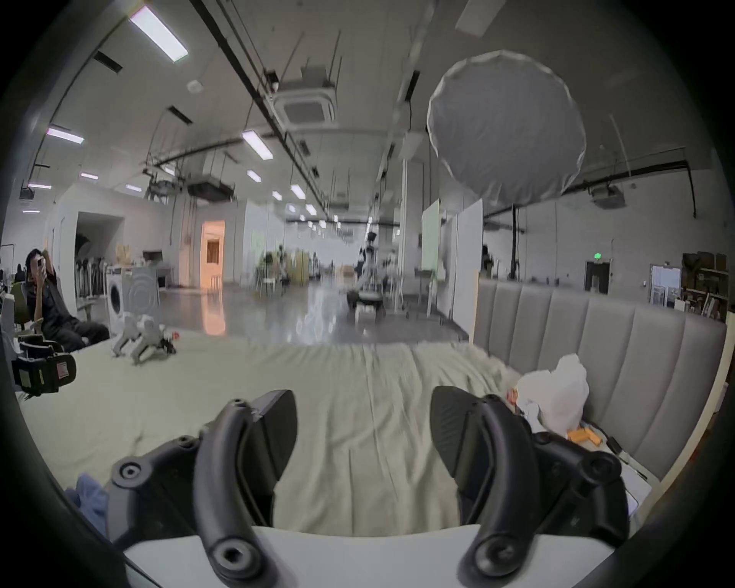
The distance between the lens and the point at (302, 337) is 2.65 meters.
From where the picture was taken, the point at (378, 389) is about 0.65 meters away.
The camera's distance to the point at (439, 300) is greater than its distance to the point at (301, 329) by 1.23 meters.
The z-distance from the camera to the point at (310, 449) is 0.37 meters.
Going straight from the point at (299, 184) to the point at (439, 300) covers 6.02 meters.
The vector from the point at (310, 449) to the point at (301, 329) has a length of 2.68 meters.
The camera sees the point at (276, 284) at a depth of 5.73 meters.
